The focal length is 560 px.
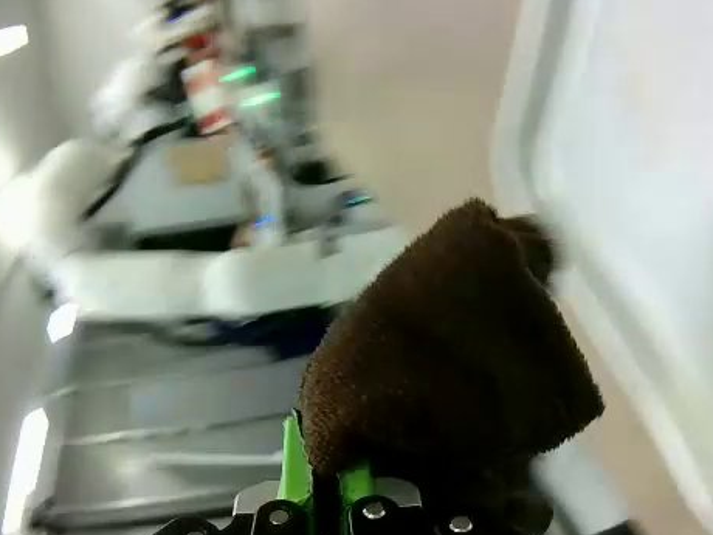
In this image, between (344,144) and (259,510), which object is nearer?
(259,510)

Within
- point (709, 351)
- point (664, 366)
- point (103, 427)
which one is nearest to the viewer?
point (709, 351)

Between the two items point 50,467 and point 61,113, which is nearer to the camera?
point 50,467

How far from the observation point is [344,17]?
75.0 centimetres

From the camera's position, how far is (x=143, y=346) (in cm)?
446.3

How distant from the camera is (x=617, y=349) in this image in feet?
1.056

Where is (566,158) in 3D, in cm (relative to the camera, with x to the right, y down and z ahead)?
(13.6, -7.0, 34.4)

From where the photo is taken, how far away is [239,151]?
315.6 cm

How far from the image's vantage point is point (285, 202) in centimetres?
256.3

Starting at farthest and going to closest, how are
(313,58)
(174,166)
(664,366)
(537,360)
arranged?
(174,166) > (313,58) > (664,366) > (537,360)

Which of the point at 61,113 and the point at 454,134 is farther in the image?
the point at 61,113

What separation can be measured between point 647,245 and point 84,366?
463.9cm

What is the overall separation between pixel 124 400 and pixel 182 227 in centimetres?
234.3

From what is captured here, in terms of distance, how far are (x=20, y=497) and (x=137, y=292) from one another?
2803 mm

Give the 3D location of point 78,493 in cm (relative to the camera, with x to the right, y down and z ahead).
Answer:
(-179.7, 148.6, 318.4)

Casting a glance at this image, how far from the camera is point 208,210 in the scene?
224.82 inches

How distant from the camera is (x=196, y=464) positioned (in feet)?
11.456

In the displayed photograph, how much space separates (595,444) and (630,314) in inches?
4.65

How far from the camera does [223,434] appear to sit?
12.223 feet

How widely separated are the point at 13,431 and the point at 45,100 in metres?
3.257

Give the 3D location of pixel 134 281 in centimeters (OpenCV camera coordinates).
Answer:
(-36.2, 2.2, 87.6)

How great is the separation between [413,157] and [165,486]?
335.7 cm

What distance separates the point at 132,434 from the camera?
3649mm
